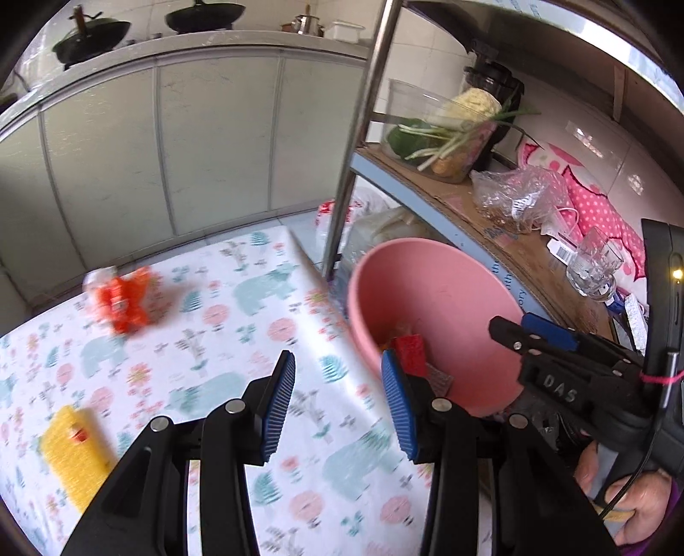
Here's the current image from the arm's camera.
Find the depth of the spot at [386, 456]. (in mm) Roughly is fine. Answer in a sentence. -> The camera is 159 mm from the spot at [386, 456].
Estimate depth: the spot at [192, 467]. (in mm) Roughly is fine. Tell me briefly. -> Looks like 129 mm.
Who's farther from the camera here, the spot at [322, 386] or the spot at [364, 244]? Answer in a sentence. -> I'd go with the spot at [364, 244].
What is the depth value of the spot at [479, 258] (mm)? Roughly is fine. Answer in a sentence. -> That's 350 mm.
